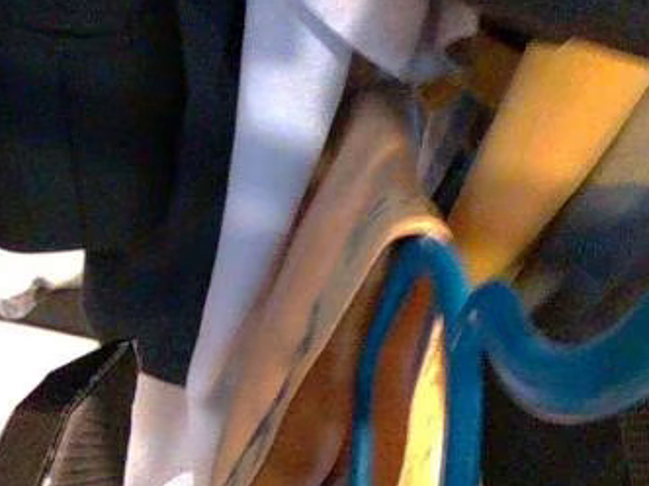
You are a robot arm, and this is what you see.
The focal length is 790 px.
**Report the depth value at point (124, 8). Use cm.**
22.8 cm

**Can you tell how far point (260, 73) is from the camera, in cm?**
21.6 cm

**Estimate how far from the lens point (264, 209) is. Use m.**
0.238 m

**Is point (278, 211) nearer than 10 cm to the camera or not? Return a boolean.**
False

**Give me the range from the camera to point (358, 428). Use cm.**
14.6 cm

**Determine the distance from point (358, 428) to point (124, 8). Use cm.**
14.6 cm

